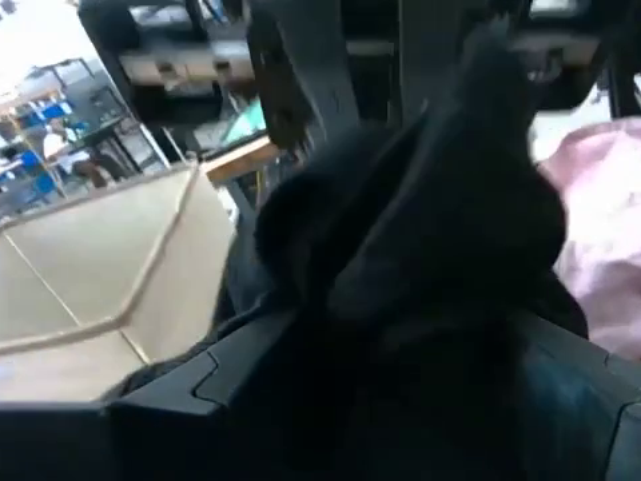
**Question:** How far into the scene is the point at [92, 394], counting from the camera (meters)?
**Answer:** approximately 0.344 m

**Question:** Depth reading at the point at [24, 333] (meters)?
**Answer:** approximately 0.576 m

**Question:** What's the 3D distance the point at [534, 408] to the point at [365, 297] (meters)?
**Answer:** approximately 0.038 m

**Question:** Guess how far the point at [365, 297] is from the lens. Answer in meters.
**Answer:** approximately 0.088 m

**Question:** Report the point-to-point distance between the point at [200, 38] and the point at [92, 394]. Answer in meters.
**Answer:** approximately 0.304 m

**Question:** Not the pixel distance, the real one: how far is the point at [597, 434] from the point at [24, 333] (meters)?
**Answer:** approximately 0.667 m

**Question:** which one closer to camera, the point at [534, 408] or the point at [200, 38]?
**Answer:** the point at [534, 408]

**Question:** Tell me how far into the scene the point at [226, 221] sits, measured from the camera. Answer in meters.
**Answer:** approximately 0.567 m

